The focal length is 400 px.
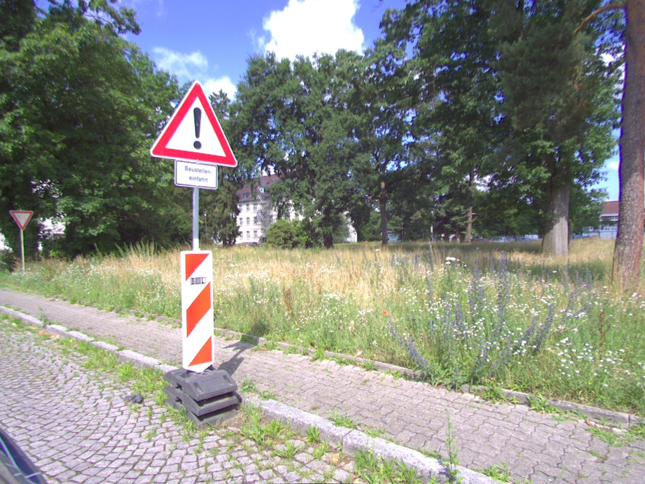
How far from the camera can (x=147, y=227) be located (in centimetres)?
2753

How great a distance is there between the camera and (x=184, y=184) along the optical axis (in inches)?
1323

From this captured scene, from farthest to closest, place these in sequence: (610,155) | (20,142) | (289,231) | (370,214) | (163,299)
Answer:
(370,214) > (289,231) > (610,155) > (20,142) > (163,299)

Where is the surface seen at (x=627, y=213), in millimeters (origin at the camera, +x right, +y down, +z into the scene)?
(7304, -674, 9730)

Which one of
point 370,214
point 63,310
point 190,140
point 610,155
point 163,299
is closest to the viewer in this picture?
point 190,140

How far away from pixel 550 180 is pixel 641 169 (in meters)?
14.8

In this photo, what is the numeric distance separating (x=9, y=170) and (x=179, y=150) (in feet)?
54.8

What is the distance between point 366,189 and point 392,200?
508cm

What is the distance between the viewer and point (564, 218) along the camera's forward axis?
2269 centimetres

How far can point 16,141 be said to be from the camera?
611 inches

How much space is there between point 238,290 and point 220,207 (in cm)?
5442

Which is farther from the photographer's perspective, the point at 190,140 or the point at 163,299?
the point at 163,299

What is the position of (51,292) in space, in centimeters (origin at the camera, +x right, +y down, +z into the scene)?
(-753, 137, 1112)

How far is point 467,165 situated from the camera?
934 inches

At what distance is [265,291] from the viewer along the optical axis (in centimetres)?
693

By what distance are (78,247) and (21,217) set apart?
12.4 feet

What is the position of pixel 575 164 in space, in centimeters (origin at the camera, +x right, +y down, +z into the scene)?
(1352, -400, 2160)

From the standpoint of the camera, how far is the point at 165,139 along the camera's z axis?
11.7ft

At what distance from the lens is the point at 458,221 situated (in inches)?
2479

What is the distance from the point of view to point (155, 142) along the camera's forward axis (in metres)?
3.47

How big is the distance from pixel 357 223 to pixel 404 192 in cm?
1371

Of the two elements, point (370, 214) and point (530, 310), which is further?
point (370, 214)

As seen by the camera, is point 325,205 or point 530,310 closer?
point 530,310
